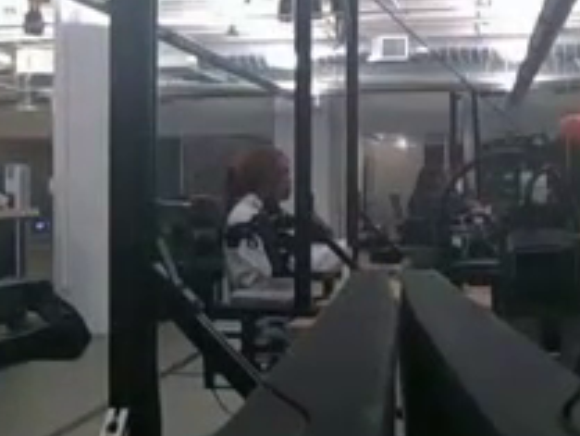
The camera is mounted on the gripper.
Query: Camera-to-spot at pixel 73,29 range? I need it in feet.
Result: 14.7 feet
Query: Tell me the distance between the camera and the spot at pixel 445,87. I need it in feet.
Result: 14.8 feet
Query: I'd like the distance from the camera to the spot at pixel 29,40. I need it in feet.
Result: 15.6 feet
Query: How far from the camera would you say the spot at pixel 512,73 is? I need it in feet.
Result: 15.3 feet
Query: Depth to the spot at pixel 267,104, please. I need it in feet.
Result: 15.2 feet
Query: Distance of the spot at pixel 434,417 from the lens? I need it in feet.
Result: 0.3 feet
